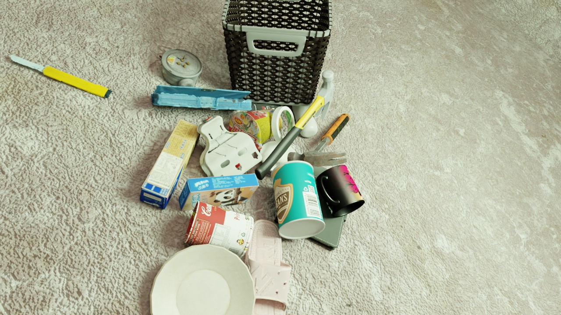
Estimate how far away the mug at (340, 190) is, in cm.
94.3
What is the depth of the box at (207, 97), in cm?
98.0
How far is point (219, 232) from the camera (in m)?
0.766
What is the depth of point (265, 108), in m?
1.071
